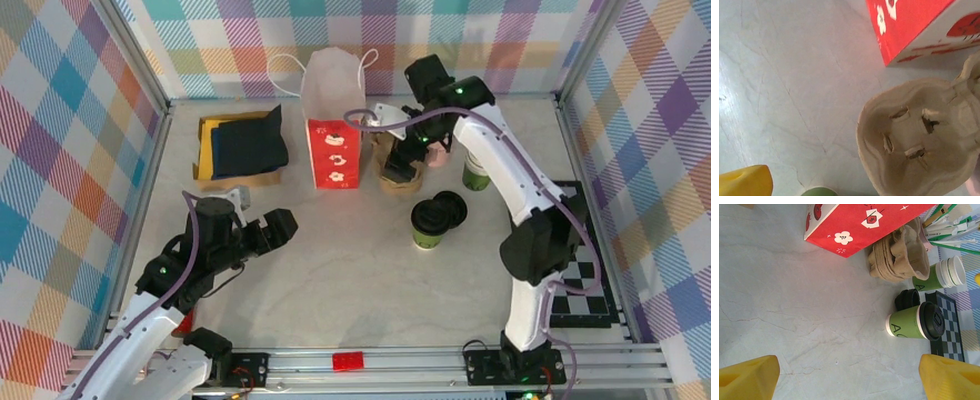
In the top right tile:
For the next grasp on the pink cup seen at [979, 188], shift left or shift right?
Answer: Right, that's it.
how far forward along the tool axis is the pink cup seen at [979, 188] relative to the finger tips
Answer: 139 millimetres or so.
